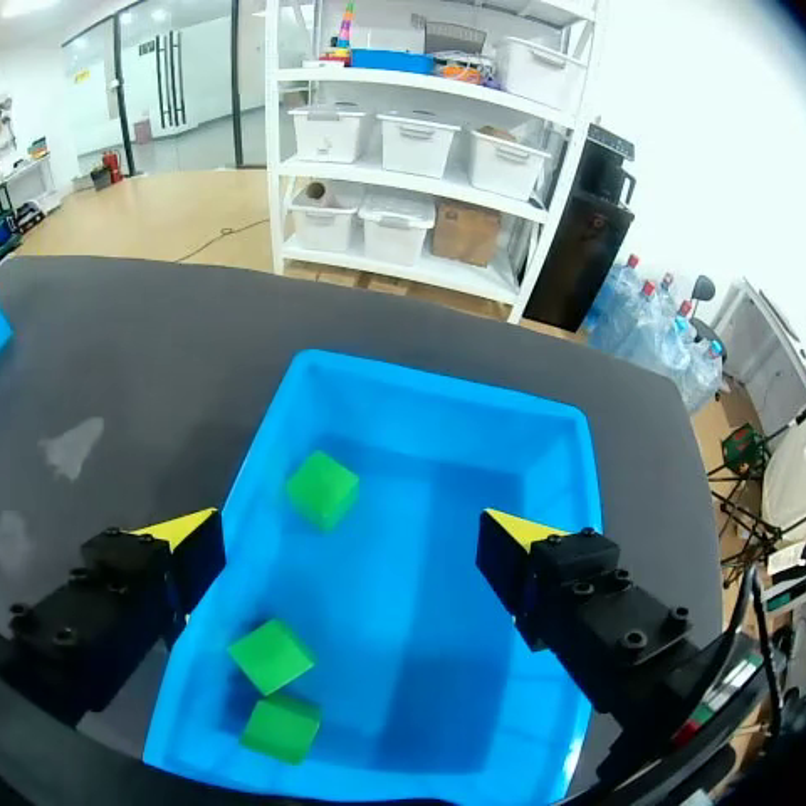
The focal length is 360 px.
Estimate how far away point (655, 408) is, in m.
0.283
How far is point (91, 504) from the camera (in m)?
0.187
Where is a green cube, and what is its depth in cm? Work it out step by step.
Pixel: (321, 487)
Edge pixels: (302, 515), (341, 466)
Span in pixels = sqrt((341 - 302)^2 + (515 - 466)^2) = 63 px
Actual span ≈ 3.4 cm
Distance = focal length * actual span / span in pixels = 360 * 3.4 / 63 = 19.4 cm
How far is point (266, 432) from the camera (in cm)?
15.9
